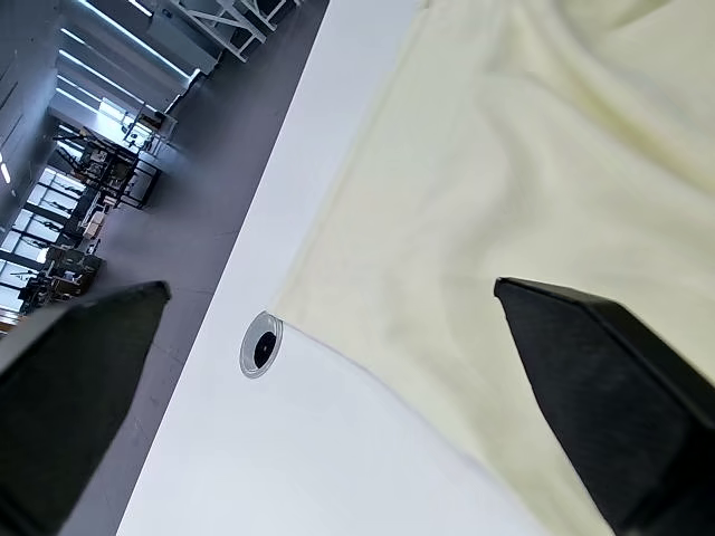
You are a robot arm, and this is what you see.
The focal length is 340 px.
**Compare the depth of the spot at pixel column 587, row 178 and the spot at pixel column 124, row 314. Which is farther?**
Between the spot at pixel column 587, row 178 and the spot at pixel column 124, row 314, the greater distance from the camera belongs to the spot at pixel column 587, row 178.

**What's the range from the camera to the spot at pixel column 632, row 192? Measure in millimetres.**
The camera is separated from the spot at pixel column 632, row 192 by 148 mm.

**Can you tell how far the spot at pixel column 133, row 307 is from the camera? Measure in millimetres.**
The spot at pixel column 133, row 307 has a depth from the camera of 84 mm.

